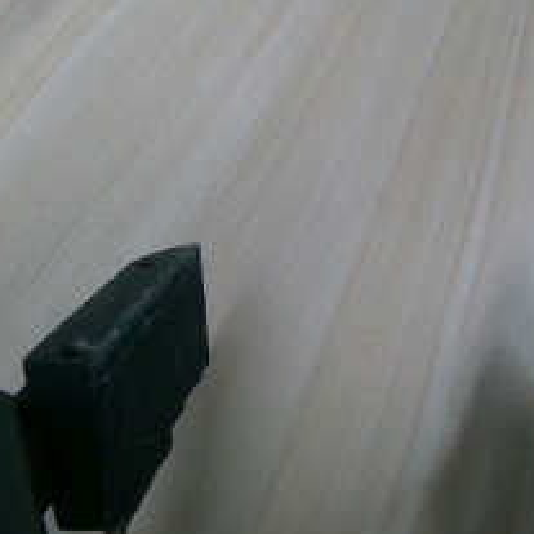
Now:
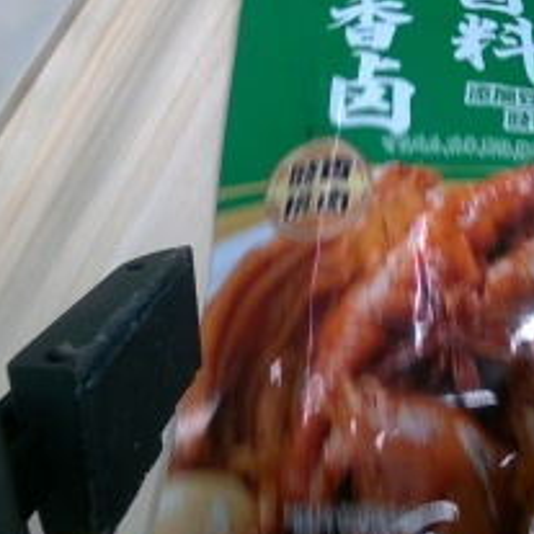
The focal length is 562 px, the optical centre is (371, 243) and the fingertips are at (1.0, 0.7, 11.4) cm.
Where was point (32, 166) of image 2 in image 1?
out of view
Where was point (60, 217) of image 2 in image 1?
[31, 4]
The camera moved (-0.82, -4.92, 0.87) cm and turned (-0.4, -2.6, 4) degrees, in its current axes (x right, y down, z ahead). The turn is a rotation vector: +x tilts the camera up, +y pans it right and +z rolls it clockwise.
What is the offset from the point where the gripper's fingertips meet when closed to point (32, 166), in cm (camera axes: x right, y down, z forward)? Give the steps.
Match in image 1: out of view, so can't triangulate
Depth ≈ 13.9 cm
Right of the camera = (x - centre x) × depth / focal length = (32 - 371) × 13.9 / 562 = -8.4 cm
Down from the camera = (y - centre y) × depth / focal length = (166 - 243) × 13.9 / 562 = -1.9 cm
From the fingertips = (right, down, depth) - fingertips = (-8.4, -1.9, 13.9) - (1.0, 0.7, 11.4) = (-9.4, -2.6, 2.5) cm
Between the fingers? no
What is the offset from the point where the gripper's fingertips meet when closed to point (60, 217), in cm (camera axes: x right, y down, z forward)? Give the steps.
Match in image 1: (31, 4)
Lens distortion: small
With the camera's turn undone = (31, 4) rotated by (0.4, 2.6, -4) degrees = (49, 29)
Shift in y = 29 - 217 = -188 px
Pixels from centre = 29 - 243 = -214 px
Depth = (focal length × move down - pixels from centre × move ahead) / shift = (562 × (-4.92) - (-214) × 0.87) / (-188) = (-2765.04 - (-186.18)) / (-188) = -2578.86 / (-188) = 13.7 cm
Right of the camera = (x - centre x) × depth / focal length = (60 - 371) × 13.7 / 562 = -7.6 cm
Down from the camera = (y - centre y) × depth / focal length = (217 - 243) × 13.7 / 562 = -0.6 cm
From the fingertips = (right, down, depth) - fingertips = (-7.6, -0.6, 13.7) - (1.0, 0.7, 11.4) = (-8.6, -1.3, 2.3) cm
Between the fingers? no
